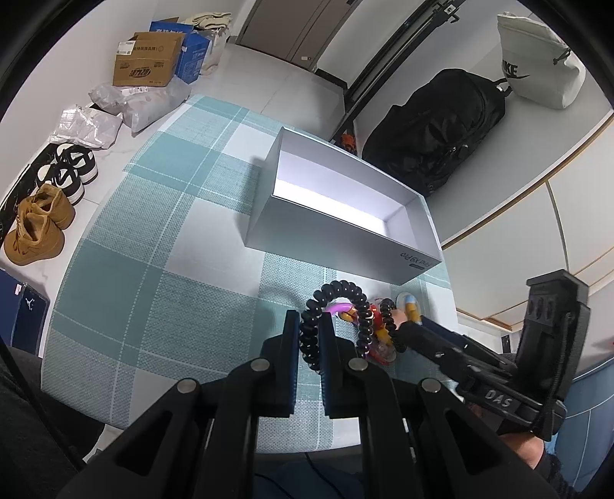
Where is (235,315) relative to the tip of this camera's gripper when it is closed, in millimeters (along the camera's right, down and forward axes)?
(-50, 3, 30)

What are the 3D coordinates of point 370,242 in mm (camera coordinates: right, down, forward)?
(51, -15, 184)

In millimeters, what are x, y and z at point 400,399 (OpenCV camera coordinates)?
(29, 42, 60)

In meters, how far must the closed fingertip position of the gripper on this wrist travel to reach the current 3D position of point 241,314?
0.06

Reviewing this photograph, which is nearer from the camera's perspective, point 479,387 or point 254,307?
point 479,387

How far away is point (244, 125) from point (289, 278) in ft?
0.70

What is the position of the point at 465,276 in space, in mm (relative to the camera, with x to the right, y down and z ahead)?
(507, 46, 631)

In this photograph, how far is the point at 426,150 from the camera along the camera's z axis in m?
0.45

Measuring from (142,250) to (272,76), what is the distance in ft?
6.01

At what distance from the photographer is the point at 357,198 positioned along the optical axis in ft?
0.88

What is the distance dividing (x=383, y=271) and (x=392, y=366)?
3.73 inches

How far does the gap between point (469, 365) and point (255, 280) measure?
0.17 m

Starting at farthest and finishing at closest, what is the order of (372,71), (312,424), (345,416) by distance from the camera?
1. (372,71)
2. (312,424)
3. (345,416)

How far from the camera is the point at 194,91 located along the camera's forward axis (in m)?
0.89

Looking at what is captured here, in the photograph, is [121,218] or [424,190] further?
[424,190]

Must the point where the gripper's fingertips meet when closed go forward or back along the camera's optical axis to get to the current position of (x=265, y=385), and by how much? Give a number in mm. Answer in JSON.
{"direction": "back", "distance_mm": 64}

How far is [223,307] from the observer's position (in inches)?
6.23

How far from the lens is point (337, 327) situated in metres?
0.20

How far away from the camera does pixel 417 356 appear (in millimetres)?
224

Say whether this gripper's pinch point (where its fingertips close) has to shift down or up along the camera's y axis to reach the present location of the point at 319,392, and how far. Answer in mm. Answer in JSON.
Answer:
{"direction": "down", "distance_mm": 64}

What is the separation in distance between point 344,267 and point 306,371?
0.332 ft

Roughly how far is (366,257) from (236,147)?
0.606 ft

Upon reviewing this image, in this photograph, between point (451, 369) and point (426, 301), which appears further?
point (426, 301)

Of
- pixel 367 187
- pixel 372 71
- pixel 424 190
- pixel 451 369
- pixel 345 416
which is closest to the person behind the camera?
pixel 345 416

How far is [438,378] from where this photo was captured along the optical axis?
0.22 m

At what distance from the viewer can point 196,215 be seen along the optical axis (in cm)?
17.9

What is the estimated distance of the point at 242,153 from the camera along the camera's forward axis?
23.7cm
